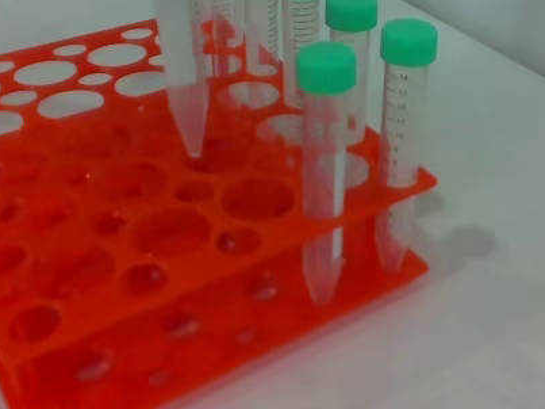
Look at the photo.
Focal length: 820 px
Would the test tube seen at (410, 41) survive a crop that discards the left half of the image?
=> yes
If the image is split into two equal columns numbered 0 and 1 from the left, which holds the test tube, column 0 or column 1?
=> column 1
